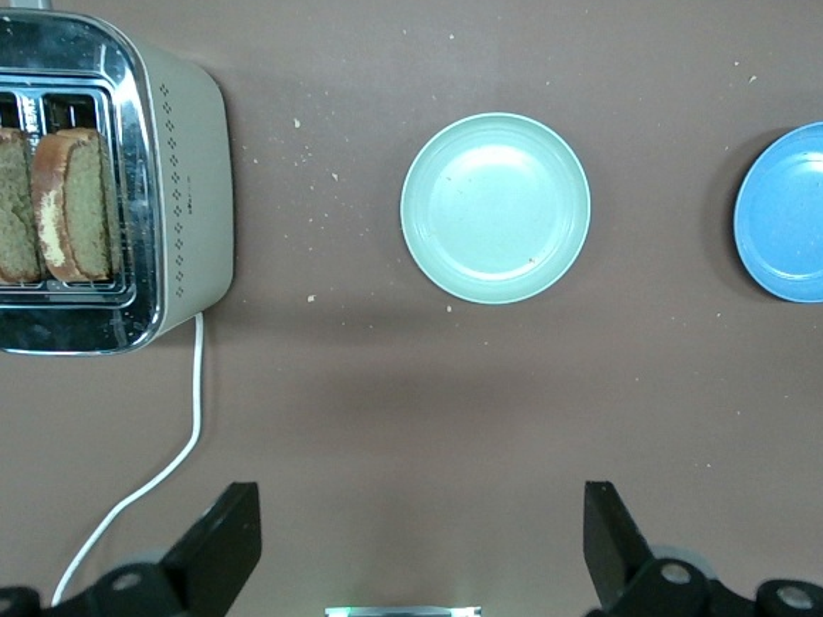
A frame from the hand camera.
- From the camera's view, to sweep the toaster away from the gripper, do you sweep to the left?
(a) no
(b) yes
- b
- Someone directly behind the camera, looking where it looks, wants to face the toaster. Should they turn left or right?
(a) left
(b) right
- a
